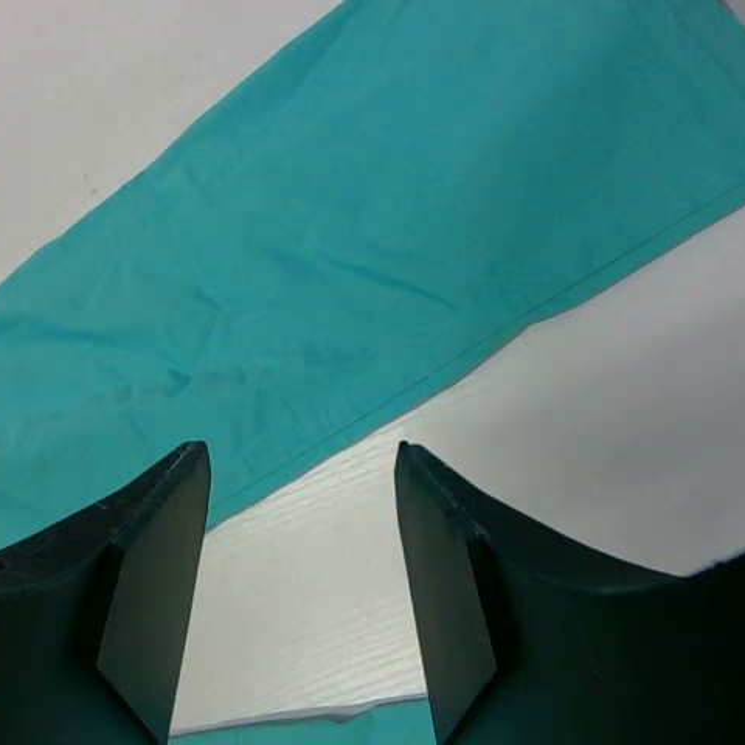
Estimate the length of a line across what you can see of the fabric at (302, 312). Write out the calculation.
Real size ≈ 18.5 cm
Opposite edges: (190, 129), (373, 427)
Size in pixels = √((373 - 190)² + (427 - 129)²) = 350 px
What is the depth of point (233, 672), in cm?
30.7
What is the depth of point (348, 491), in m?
0.29
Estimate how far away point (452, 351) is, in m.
0.28
